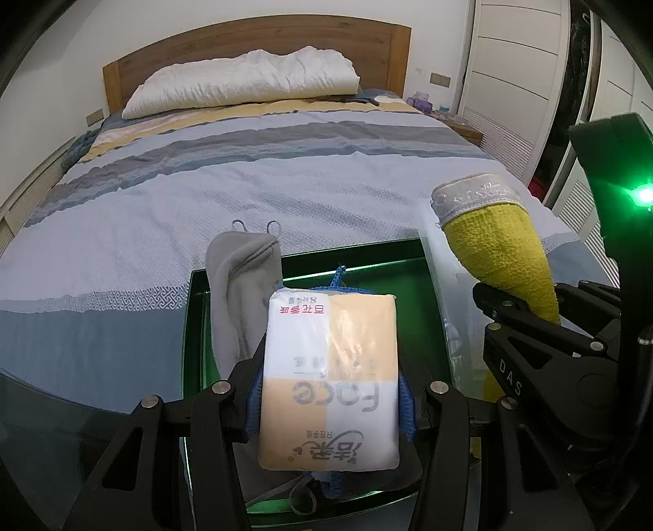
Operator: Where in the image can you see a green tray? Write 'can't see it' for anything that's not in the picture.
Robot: (379, 278)
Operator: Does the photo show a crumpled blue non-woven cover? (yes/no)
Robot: No
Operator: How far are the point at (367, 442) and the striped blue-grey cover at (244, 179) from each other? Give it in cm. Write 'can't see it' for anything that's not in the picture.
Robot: 40.6
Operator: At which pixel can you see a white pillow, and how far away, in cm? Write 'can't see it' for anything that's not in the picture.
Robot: (244, 82), 71.4 centimeters
